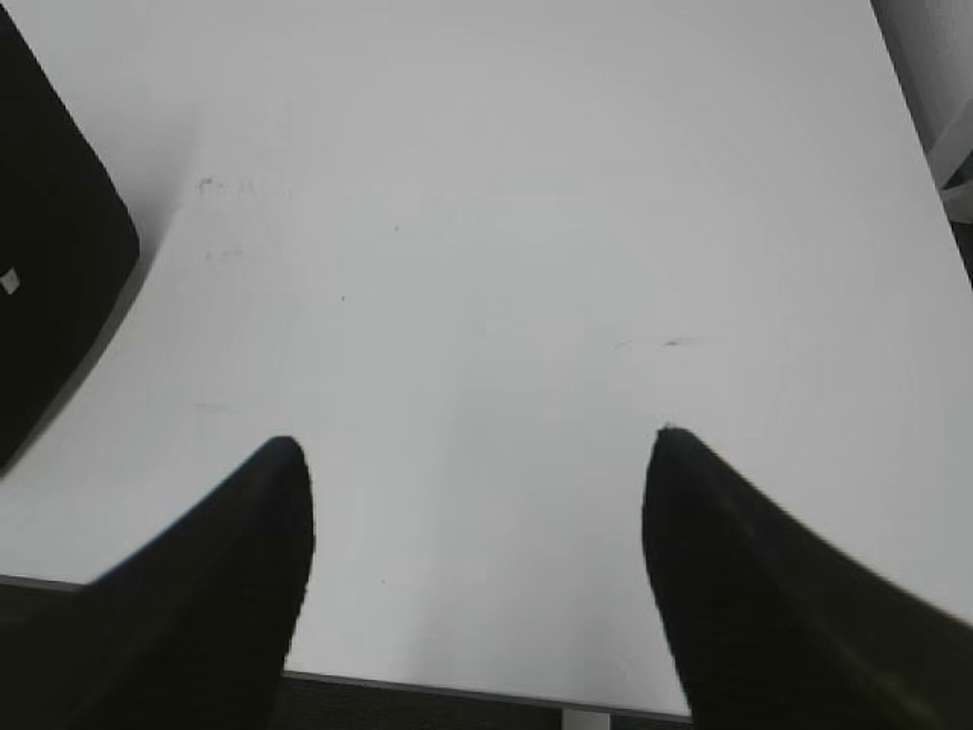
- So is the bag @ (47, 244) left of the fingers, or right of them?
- Pretty sure it's left.
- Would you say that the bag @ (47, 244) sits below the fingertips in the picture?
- No.
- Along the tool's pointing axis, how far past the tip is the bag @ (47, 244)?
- 224 mm ahead.
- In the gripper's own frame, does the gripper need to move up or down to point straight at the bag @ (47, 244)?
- Move the gripper down.
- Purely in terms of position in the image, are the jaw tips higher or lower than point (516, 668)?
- In the image, the jaw tips appear higher than point (516, 668).
